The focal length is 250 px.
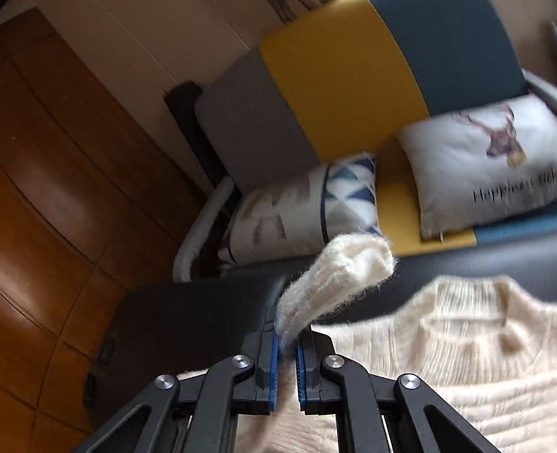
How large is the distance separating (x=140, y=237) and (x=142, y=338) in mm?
737

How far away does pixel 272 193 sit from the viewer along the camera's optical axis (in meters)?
0.779

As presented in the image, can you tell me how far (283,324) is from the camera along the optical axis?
3.80 inches

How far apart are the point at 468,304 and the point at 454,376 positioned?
0.242ft

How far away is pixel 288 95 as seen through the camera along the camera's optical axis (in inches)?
26.92

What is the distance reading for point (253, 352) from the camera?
0.083 meters

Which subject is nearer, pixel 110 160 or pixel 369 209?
pixel 369 209

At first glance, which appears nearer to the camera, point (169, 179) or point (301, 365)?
point (301, 365)

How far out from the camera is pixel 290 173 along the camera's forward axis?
2.783ft

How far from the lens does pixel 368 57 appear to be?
1.719ft

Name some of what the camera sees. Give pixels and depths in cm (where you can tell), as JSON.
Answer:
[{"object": "deer-print pillow", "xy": [496, 159]}, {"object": "triangle-print pillow", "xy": [308, 207], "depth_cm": 61.7}, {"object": "dark seat", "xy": [189, 319], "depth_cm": 45.7}]

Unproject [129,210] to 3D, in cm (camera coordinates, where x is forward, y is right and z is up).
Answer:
(109.8, -76.7, 9.6)

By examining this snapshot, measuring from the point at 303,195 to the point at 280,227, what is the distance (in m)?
0.108

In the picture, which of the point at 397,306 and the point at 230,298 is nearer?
the point at 397,306

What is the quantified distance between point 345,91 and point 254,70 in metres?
0.298

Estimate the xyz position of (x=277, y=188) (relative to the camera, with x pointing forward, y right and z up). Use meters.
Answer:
(0.787, -0.004, 0.123)

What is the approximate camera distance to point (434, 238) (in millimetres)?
459

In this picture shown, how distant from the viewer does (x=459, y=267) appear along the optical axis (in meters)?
0.218
